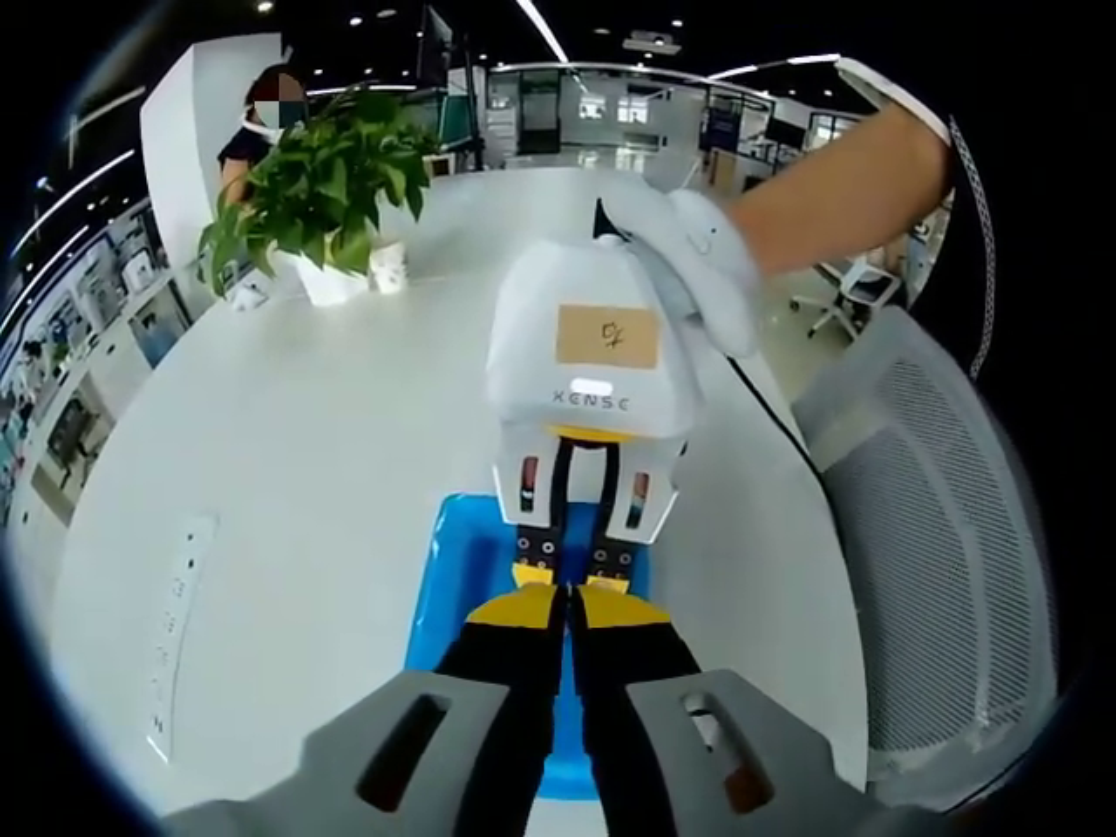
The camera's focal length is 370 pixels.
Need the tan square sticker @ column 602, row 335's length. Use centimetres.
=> Around 2.5 cm long.
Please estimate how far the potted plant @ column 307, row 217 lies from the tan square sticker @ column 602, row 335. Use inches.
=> About 19.1 in apart.
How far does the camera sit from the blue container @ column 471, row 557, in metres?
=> 0.231 m or so.
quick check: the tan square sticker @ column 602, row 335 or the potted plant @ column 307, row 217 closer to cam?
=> I'd say the tan square sticker.
